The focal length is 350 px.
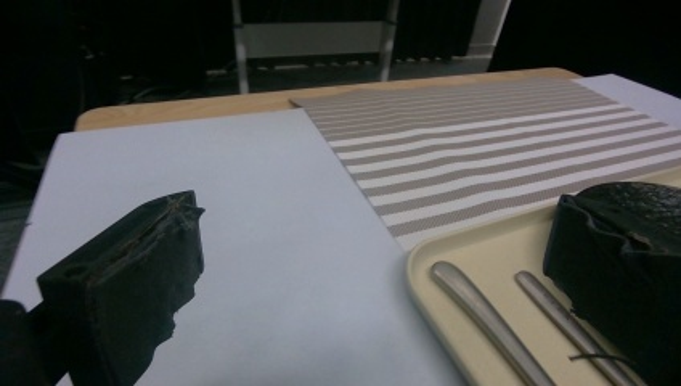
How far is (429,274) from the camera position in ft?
0.72

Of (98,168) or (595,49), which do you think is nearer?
(98,168)

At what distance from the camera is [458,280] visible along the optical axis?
0.21 meters

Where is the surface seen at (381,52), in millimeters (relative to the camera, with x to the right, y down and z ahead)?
(214, -743, 1829)

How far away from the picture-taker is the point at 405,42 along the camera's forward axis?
2348 millimetres

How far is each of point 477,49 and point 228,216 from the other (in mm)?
2861

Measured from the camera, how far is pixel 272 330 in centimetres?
18.7

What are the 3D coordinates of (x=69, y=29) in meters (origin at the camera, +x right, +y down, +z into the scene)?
(-0.817, -0.495, 1.044)

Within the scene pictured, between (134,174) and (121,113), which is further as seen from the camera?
(121,113)

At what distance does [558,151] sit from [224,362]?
1.219ft

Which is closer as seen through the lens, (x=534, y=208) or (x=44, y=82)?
(x=534, y=208)

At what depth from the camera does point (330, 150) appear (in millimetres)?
332

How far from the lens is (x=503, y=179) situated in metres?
0.32

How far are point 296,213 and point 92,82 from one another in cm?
131.2

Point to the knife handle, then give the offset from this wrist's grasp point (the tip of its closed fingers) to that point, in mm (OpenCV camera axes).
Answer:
(490, 320), offset (74, 64, 81)

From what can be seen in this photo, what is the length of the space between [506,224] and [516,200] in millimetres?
50

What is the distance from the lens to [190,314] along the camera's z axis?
0.19 meters

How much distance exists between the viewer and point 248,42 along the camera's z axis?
61.28 inches
